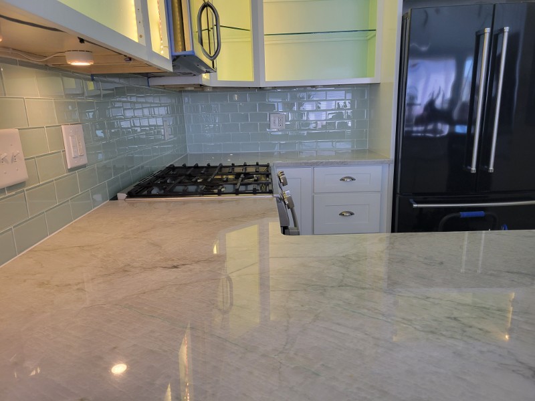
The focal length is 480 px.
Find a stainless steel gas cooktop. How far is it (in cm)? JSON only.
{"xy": [203, 182], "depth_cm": 196.4}
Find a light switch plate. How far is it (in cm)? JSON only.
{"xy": [74, 145], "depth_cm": 156.3}
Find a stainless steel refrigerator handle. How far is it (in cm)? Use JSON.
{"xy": [499, 96], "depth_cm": 230.3}
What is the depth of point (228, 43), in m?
2.77
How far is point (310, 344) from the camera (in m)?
0.99
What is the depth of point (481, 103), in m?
2.35
